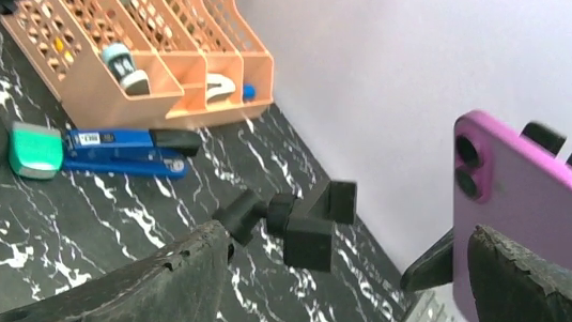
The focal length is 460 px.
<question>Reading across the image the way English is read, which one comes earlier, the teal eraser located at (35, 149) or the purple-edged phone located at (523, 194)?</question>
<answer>the teal eraser</answer>
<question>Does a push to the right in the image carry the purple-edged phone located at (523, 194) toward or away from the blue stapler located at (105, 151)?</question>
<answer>away from</answer>
